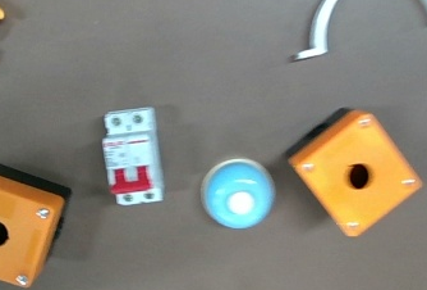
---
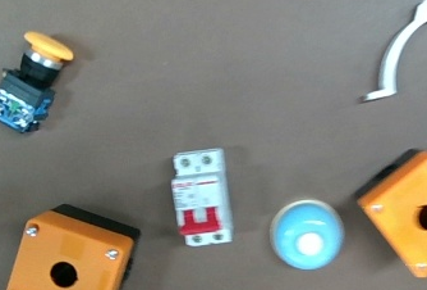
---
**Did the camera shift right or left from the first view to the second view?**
left

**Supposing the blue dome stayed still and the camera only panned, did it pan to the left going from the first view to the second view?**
yes

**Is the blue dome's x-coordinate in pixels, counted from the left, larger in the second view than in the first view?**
yes

